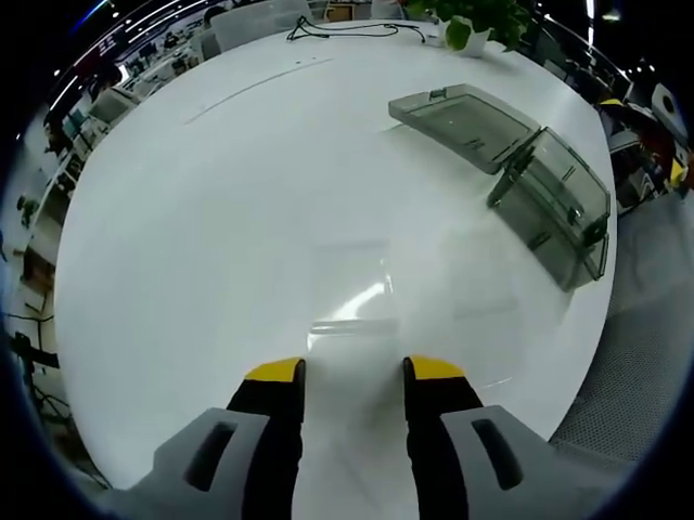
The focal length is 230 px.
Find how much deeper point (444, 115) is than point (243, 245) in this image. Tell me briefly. 3.0 centimetres farther.
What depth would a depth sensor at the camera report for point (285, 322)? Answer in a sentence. The camera is 13.2 centimetres from point (285, 322).
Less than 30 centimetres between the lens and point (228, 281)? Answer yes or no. yes
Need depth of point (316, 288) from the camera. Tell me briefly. Somewhere near 14.0 centimetres.
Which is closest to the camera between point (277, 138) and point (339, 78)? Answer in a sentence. Point (277, 138) is nearer.
